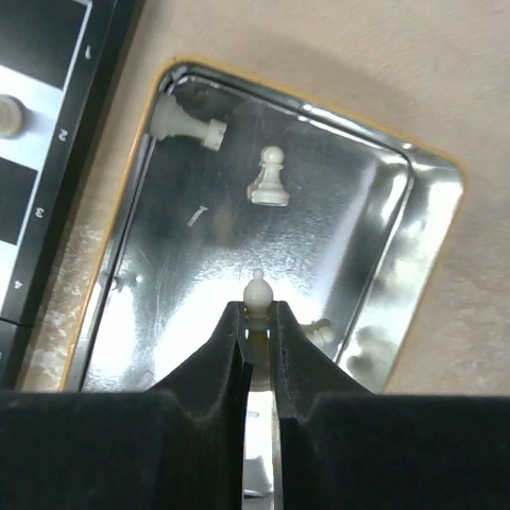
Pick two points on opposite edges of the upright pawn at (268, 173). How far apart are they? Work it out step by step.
True span ≈ 2.5 cm
Edges: (268, 146), (268, 205)
Span in the image = 205 - 146 = 59 px
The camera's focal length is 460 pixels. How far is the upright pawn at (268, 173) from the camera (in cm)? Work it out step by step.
Depth = focal length · true span / span in the image = 460 · 2.5 / 59 = 19.5 cm
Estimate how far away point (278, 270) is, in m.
0.214
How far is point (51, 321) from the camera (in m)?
0.207
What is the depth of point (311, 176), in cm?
20.4
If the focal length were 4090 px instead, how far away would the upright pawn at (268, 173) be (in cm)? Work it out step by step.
Depth = focal length · true span / span in the image = 4090 · 2.5 / 59 = 173.3 cm
